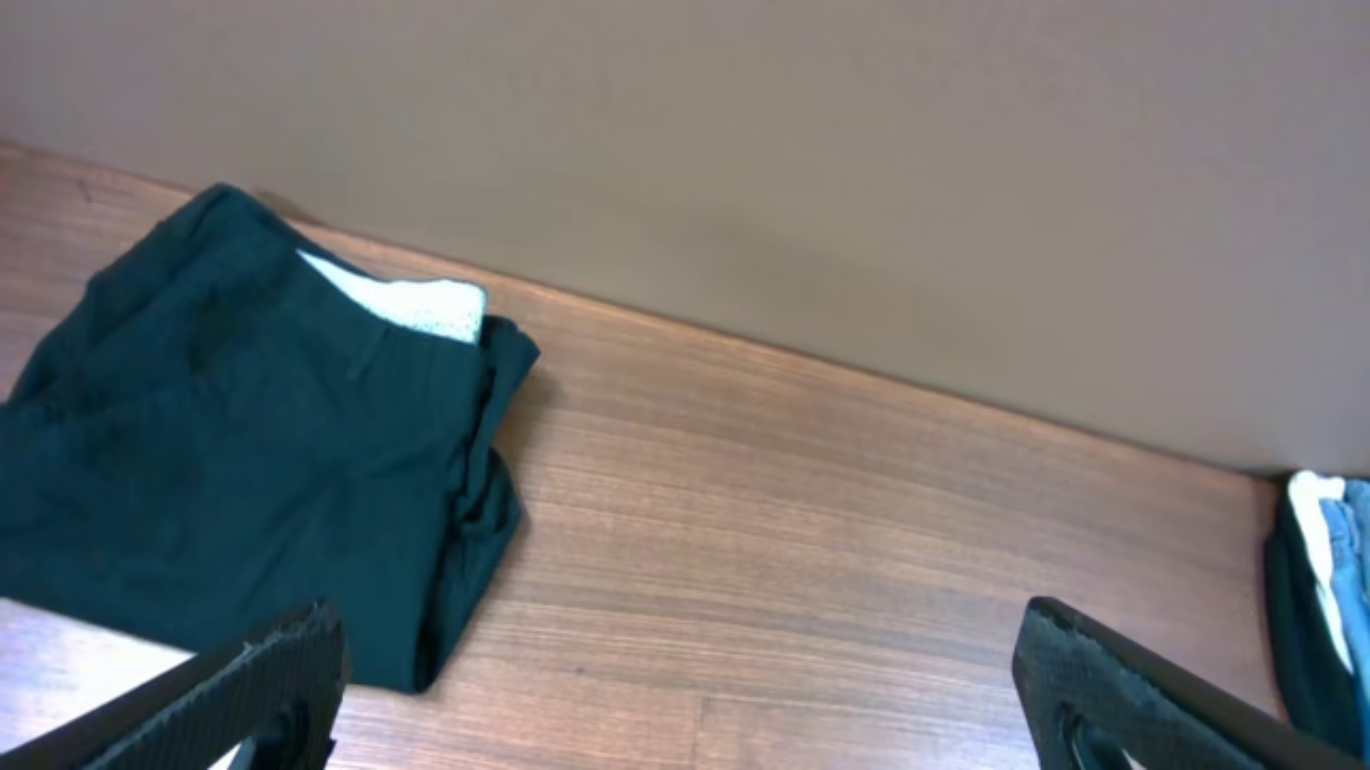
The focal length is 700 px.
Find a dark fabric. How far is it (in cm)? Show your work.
Pixel: (1311, 674)
Endpoints: (1270, 643), (1324, 624)
Size in the image = sqrt((1324 - 1270)^2 + (643 - 624)^2) = 57 px
True size: about 4.9 cm
Depth = focal length * true size / size in the image = 700 * 4.9 / 57 = 60.2 cm
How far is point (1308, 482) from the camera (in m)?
0.66
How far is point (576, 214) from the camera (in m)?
0.48
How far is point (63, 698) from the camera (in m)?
0.35
